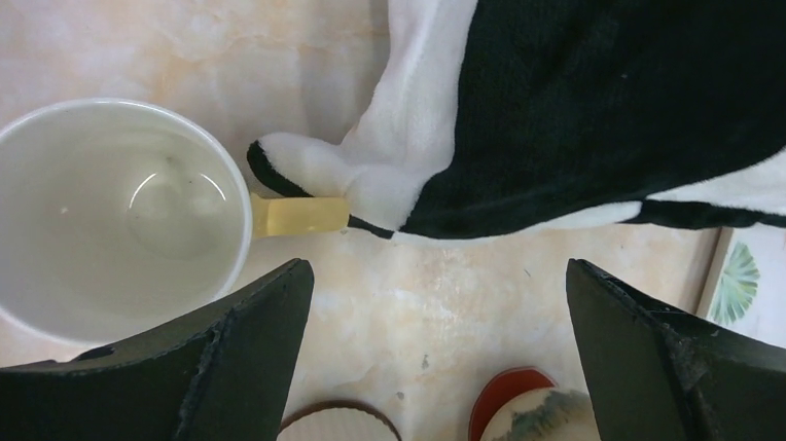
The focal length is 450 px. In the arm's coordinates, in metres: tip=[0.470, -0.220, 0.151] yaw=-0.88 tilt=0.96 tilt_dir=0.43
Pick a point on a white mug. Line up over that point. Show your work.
White mug: pixel (131, 217)
Where the gripper would land: (363, 250)
Error right in the picture ≈ -0.121 m
Error up in the picture ≈ 0.018 m
Picture right, in the arm's axes = (cos(yaw), sin(yaw)) = (cos(-0.88), sin(-0.88)) = (0.637, -0.771)
Picture up, in the arm's axes = (-sin(yaw), cos(yaw)) = (0.771, 0.637)
Move = error right × picture right + error up × picture up = -0.121 × (0.637, -0.771) + 0.018 × (0.771, 0.637) = (-0.063, 0.105) m
New position = tip + move = (0.470, -0.220) + (-0.063, 0.105) = (0.407, -0.115) m
Distance to move = √((-0.063)² + 0.105²) = 0.122 m
Already lined up (within 0.02 m)? 0.122 ≥ 0.02, so no
